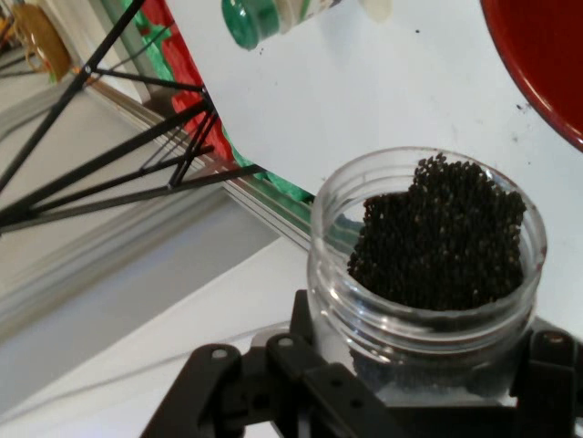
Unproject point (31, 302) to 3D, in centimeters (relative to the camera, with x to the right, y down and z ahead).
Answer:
(-49.7, 15.9, 106.2)

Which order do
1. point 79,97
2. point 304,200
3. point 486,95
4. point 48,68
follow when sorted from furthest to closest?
point 79,97 > point 48,68 > point 304,200 > point 486,95

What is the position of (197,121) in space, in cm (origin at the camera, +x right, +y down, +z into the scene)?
(-21.3, -22.0, 124.5)

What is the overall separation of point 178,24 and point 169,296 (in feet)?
1.534

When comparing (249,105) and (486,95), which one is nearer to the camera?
(486,95)

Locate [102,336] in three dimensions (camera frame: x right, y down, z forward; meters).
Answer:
(-0.327, 0.202, 0.959)

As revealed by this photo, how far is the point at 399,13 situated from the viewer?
382 mm

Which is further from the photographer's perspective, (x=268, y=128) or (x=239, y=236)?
(x=239, y=236)

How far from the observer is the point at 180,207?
3.948 ft

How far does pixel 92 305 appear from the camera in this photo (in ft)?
3.434

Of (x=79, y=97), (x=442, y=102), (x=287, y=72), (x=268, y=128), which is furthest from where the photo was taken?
(x=79, y=97)

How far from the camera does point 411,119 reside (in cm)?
43.9

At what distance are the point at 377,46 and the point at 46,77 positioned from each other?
2.359 metres

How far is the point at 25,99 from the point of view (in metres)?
2.340

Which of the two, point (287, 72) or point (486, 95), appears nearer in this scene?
point (486, 95)

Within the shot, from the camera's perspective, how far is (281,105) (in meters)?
0.645

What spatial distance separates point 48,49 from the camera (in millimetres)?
2047

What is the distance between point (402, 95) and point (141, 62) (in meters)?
1.053

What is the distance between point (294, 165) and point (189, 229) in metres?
0.520

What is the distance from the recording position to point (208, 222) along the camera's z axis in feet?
3.881

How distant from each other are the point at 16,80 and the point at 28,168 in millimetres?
953

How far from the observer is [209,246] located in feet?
3.606

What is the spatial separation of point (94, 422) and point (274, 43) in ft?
1.933
